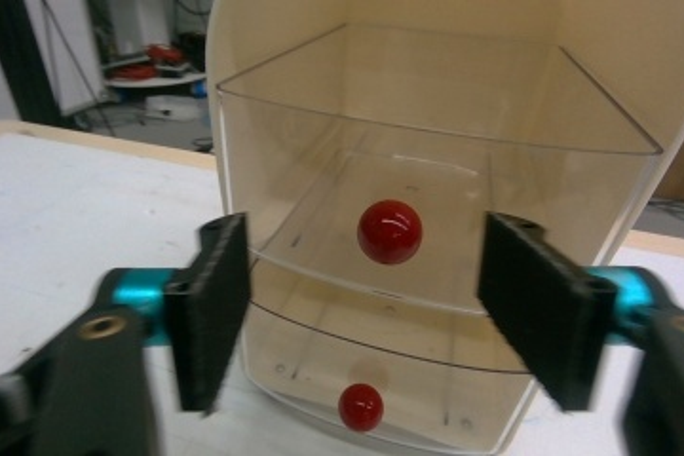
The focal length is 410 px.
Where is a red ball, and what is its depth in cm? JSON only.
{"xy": [360, 403], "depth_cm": 15.1}
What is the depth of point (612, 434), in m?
0.21
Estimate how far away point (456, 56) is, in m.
0.23
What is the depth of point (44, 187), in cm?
39.2
